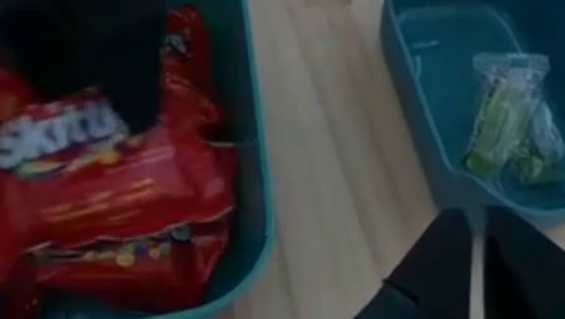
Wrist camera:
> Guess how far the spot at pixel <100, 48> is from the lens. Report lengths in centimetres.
The camera is separated from the spot at pixel <100, 48> by 18.7 cm.
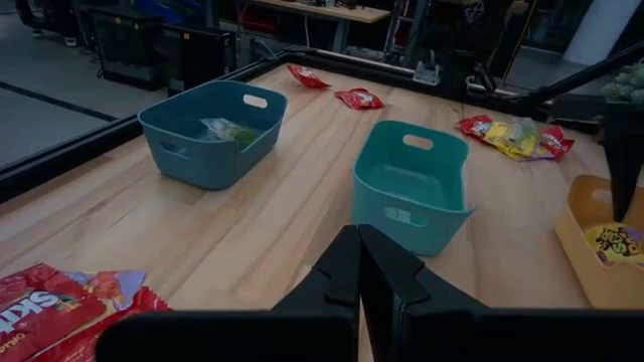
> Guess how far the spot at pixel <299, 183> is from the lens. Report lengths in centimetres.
The camera is separated from the spot at pixel <299, 183> by 35.1 cm.
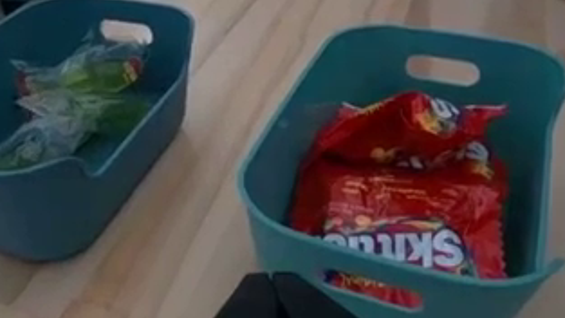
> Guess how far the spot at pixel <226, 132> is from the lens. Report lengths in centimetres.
The camera is separated from the spot at pixel <226, 132> by 32.6 cm.
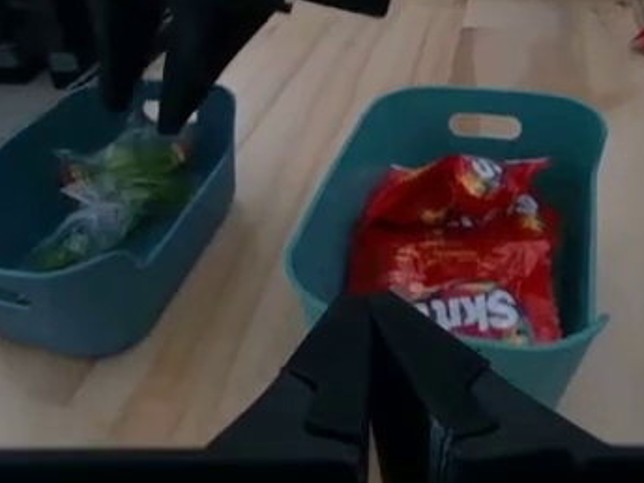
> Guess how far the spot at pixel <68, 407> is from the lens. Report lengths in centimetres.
The camera is separated from the spot at pixel <68, 407> by 24.1 cm.
